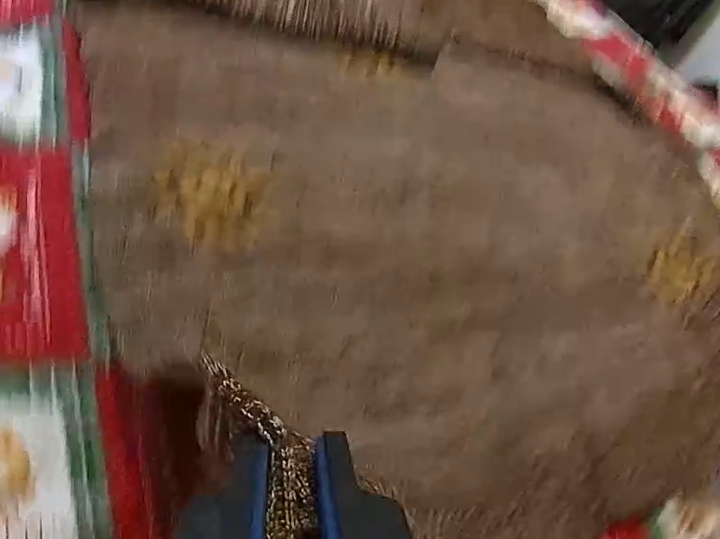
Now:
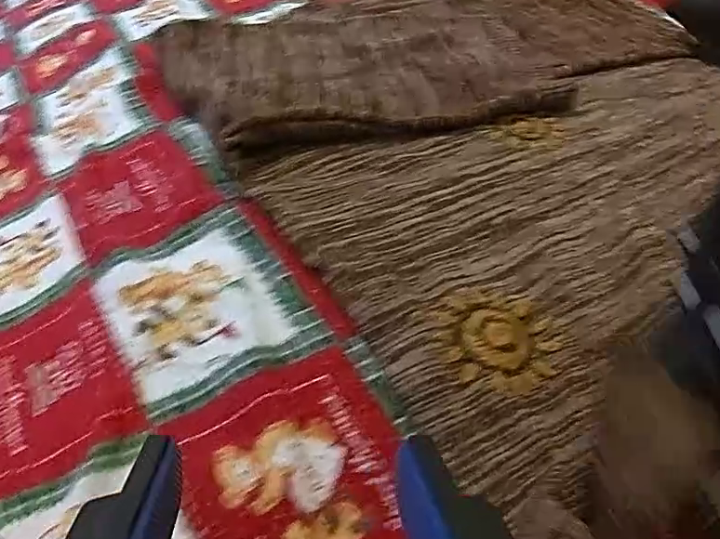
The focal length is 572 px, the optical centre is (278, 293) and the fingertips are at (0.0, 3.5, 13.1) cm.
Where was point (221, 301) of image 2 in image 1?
out of view
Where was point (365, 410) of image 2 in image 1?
[53, 202]
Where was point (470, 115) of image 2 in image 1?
[312, 26]
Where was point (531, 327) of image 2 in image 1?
[252, 194]
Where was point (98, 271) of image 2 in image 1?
out of view
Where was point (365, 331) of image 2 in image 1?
[95, 144]
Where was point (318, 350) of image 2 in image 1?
[47, 145]
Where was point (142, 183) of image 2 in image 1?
out of view
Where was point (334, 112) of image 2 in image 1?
out of view
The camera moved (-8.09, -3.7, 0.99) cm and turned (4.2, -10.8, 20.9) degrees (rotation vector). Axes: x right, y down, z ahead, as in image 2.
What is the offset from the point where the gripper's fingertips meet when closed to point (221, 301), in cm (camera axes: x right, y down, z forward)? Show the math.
In image 1: out of view, so can't triangulate
Depth by eye: about 24.3 cm
Right of the camera = (x - centre x) * depth / focal length = (221 - 278) * 24.3 / 572 = -2.4 cm
Down from the camera = (y - centre y) * depth / focal length = (301 - 293) * 24.3 / 572 = 0.3 cm
Offset = (right, down, depth) - fingertips = (-2.4, 0.3, 24.3) - (0.0, 3.5, 13.1) = (-2.4, -3.2, 11.2) cm
Is that point where the fingertips would close? no
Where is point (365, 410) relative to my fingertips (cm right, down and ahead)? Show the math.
In image 1: (53, 202)
Lens distortion: too large to triangulate
Depth by eye: about 20.3 cm
Right of the camera = (x - centre x) * depth / focal length = (365 - 278) * 20.3 / 572 = 3.1 cm
Down from the camera = (y - centre y) * depth / focal length = (410 - 293) * 20.3 / 572 = 4.2 cm
Offset = (right, down, depth) - fingertips = (3.1, 4.2, 20.3) - (0.0, 3.5, 13.1) = (3.1, 0.7, 7.2) cm
Is that point where the fingertips would close? no
